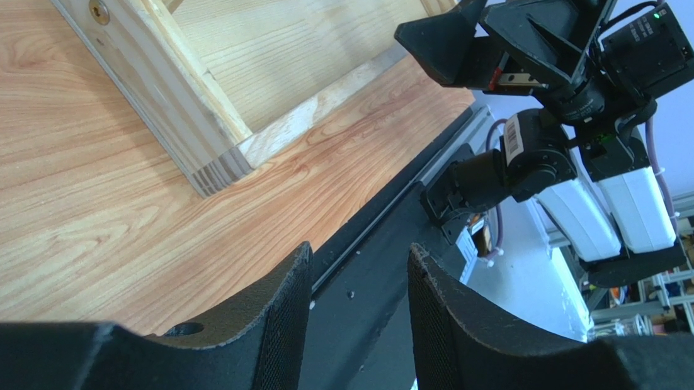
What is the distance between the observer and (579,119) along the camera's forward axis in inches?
14.62

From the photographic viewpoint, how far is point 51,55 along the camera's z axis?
0.21 meters

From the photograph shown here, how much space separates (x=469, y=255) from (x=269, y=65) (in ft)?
1.07

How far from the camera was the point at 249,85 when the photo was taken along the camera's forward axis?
1.006 feet

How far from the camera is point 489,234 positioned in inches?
22.22

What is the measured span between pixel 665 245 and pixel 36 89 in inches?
22.40

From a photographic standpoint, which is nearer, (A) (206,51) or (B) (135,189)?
(B) (135,189)

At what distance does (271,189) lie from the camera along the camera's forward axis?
0.980 feet

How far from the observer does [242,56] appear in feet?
1.02

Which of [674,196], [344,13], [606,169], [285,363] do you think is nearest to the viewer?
[285,363]

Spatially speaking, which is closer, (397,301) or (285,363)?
(285,363)

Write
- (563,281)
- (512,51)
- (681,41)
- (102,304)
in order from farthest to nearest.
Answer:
(563,281) → (681,41) → (512,51) → (102,304)

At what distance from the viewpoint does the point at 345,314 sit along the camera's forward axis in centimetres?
31.1

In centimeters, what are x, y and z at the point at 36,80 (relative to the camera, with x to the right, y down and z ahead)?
(-15.2, -5.6, 20.5)

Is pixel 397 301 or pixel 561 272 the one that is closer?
pixel 397 301

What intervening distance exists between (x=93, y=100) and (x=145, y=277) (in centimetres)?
9.9

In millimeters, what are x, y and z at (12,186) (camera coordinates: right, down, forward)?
(-147, -4, 184)

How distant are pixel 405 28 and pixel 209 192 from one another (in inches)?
8.14

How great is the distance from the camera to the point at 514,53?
0.879ft

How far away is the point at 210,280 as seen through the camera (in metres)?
0.24

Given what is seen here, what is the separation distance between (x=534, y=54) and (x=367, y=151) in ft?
0.60

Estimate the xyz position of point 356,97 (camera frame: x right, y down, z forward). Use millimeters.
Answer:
(10, -102, 427)

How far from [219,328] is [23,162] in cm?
17.4
